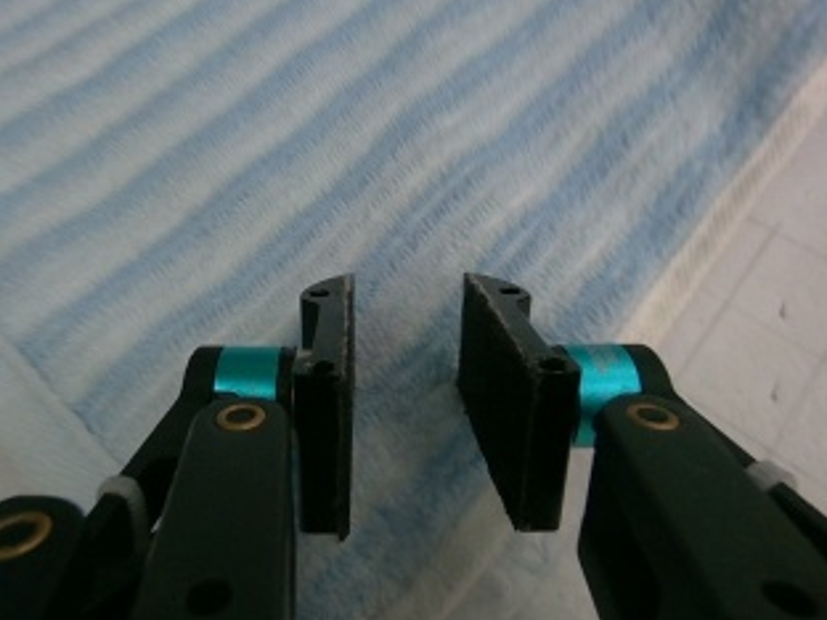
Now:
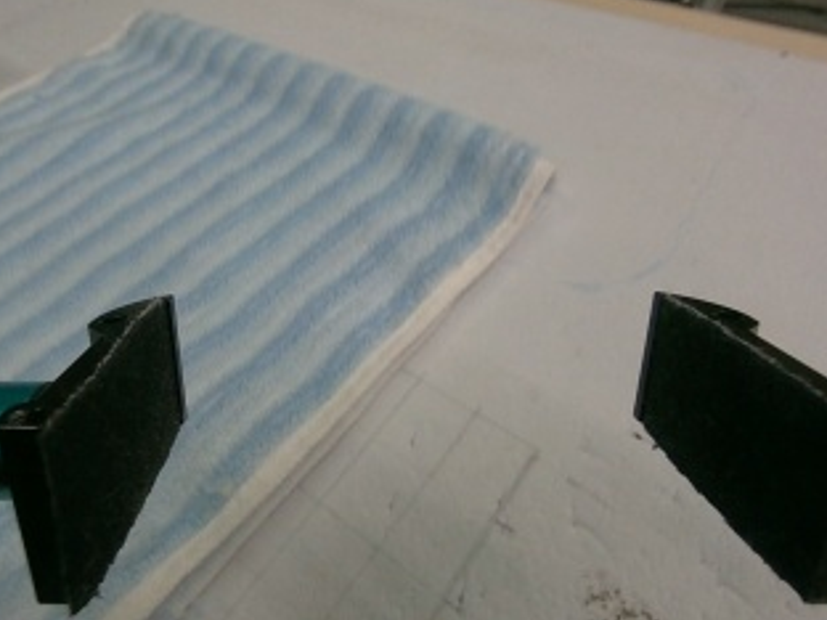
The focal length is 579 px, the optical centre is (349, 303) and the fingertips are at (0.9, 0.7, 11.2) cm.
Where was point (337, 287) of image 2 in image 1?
[648, 102]
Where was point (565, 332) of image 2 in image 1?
out of view
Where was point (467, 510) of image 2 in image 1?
out of view
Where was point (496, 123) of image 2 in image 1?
out of view
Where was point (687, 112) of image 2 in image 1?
out of view
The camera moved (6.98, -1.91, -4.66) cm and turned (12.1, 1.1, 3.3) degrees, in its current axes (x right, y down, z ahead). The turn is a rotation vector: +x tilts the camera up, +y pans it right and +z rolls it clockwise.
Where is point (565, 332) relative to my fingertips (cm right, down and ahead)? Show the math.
Match in image 1: out of view, so can't triangulate
Depth ~ 18.4 cm
Right of the camera = (x - centre x) * depth / focal length = (565 - 349) * 18.4 / 579 = 6.9 cm
Down from the camera = (y - centre y) * depth / focal length = (332 - 303) * 18.4 / 579 = 0.9 cm
Offset = (right, down, depth) - fingertips = (6.9, 0.9, 18.4) - (0.9, 0.7, 11.2) = (6.0, 0.2, 7.2) cm
Between the fingers? no
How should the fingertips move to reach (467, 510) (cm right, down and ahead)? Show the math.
Match in image 1: out of view, so can't triangulate
Depth ~ 15.0 cm
Right of the camera = (x - centre x) * depth / focal length = (467 - 349) * 15.0 / 579 = 3.1 cm
Down from the camera = (y - centre y) * depth / focal length = (510 - 303) * 15.0 / 579 = 5.4 cm
Offset = (right, down, depth) - fingertips = (3.1, 5.4, 15.0) - (0.9, 0.7, 11.2) = (2.2, 4.7, 3.8) cm
Between the fingers? no
